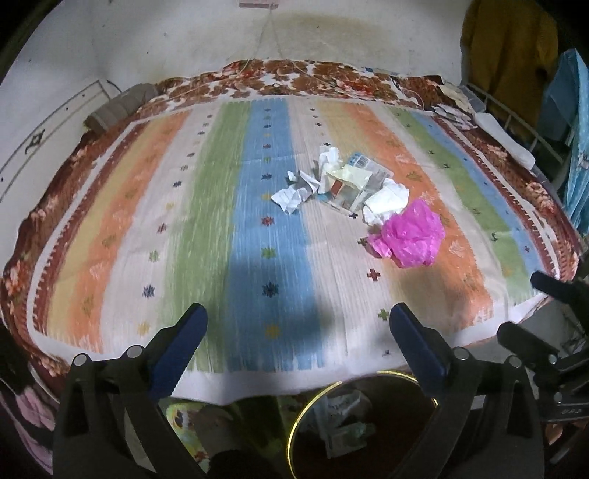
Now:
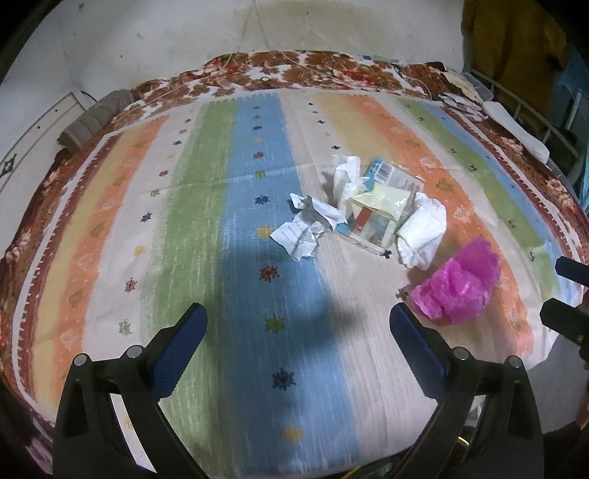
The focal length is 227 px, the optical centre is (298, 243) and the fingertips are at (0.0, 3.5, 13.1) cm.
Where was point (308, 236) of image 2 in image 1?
[296, 196]
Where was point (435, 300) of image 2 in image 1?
[385, 244]
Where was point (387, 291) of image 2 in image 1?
[351, 239]
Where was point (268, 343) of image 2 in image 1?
[262, 264]
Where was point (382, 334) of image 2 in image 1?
[345, 265]
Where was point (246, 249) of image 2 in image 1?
[253, 206]
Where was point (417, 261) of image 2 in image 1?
[377, 221]
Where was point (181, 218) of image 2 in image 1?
[206, 185]
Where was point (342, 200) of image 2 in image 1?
[322, 176]
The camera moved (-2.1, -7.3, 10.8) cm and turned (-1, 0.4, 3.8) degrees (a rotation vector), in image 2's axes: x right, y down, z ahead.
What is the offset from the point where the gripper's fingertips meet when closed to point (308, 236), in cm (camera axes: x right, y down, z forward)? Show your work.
In image 1: (296, 196)
Lens distortion: small
Without the rotation = (296, 196) rotated by (1, -0.4, -3.8) degrees = (291, 192)
Parallax in y = 192 − 236 = -44 px
Pixels from centre = 192 − 243 = -51 px
Depth = (focal length × move down − pixels from centre × move ahead) / parallax = (227 × (-7.3) − (-51) × 10.8) / (-44) = (-1657.1 − (-550.8)) / (-44) = -1106.3 / (-44) = 25.1 cm
Right of the camera = (x − centre x) × depth / focal length = (308 − 298) × 25.1 / 227 = 1.1 cm
Down from the camera = (y − centre y) × depth / focal length = (236 − 243) × 25.1 / 227 = -0.8 cm
From the fingertips = (right, down, depth) − fingertips = (1.1, -0.8, 25.1) − (0.0, 3.5, 13.1) = (1.1, -4.3, 12.0) cm
Is that point where the fingertips would close? no
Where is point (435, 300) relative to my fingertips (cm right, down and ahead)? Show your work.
In image 1: (385, 244)
Lens distortion: too large to triangulate
Depth by eye ≈ 20.1 cm
Right of the camera ≈ 14.5 cm
Down from the camera ≈ 6.0 cm
From the fingertips = (right, down, depth) − fingertips = (14.5, 6.0, 20.1) − (0.0, 3.5, 13.1) = (14.5, 2.5, 7.0) cm
Is that point where the fingertips would close? no
